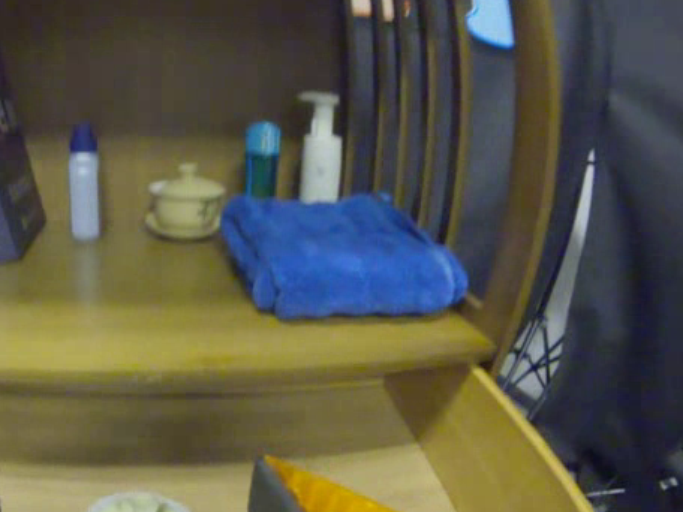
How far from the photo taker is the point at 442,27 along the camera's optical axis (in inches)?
16.40

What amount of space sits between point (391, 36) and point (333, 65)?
11.7 centimetres

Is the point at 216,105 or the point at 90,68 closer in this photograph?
the point at 90,68

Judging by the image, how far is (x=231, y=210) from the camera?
17.98 inches

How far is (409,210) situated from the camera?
1.656 feet

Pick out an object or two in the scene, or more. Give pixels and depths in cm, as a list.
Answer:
- lidded teacup (186,201): 46.7 cm
- pump bottle (319,148): 54.0 cm
- folded blue towel (342,256): 36.9 cm
- teal can (261,159): 50.8 cm
- small white bottle (84,178): 43.2 cm

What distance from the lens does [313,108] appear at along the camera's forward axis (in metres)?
0.532

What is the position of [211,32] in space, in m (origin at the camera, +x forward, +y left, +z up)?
(0.528, 0.128, 0.313)

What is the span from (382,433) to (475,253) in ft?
1.770

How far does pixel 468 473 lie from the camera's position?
34.8 centimetres

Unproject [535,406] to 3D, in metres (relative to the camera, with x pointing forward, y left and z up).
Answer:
(1.425, -0.672, -0.498)

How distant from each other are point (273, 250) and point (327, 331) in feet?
0.260

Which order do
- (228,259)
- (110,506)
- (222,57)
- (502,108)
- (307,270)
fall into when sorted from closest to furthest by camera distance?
(110,506)
(307,270)
(228,259)
(222,57)
(502,108)

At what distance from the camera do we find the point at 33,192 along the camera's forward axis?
18.50 inches

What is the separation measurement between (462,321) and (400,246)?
86 millimetres

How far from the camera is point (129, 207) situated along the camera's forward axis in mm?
549

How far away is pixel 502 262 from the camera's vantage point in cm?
37.1
